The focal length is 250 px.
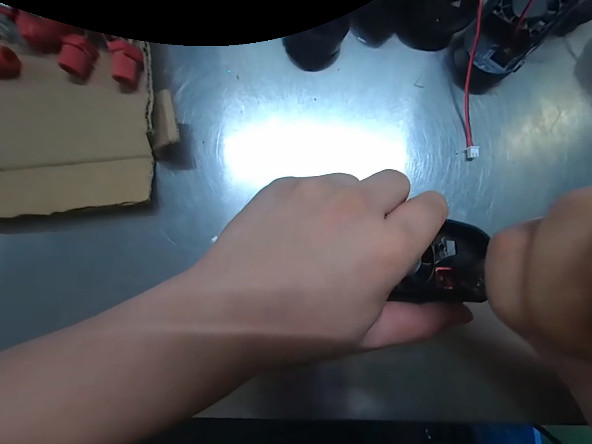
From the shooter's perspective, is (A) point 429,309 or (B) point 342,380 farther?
(B) point 342,380

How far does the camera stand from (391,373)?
0.330 meters

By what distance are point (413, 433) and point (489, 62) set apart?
1.564 ft

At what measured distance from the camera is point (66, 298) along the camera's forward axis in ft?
0.537

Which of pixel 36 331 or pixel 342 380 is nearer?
pixel 36 331

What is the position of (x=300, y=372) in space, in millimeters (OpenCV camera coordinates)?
(5, 183, 309)

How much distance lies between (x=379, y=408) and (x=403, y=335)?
257mm

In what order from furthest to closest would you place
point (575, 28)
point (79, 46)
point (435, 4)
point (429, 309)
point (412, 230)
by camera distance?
point (575, 28)
point (435, 4)
point (79, 46)
point (429, 309)
point (412, 230)

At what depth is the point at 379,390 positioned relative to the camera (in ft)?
1.056

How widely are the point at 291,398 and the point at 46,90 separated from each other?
363 mm

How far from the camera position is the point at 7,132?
16.9 cm

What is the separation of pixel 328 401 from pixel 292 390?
0.049 m

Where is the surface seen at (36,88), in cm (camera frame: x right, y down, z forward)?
(-18.4, -9.5, 18.0)

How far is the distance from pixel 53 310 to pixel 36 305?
24 mm

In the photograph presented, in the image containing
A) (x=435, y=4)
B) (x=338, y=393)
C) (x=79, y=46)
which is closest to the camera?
(x=79, y=46)

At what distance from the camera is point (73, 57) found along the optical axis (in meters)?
0.163

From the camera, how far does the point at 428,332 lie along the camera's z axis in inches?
5.10

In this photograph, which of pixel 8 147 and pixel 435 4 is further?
pixel 435 4

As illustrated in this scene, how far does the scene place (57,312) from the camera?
0.152 meters

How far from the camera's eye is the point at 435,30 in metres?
0.200

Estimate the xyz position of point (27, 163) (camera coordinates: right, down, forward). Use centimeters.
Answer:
(-18.1, -4.0, 17.1)

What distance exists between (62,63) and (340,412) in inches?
16.26

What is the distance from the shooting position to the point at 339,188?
0.120m
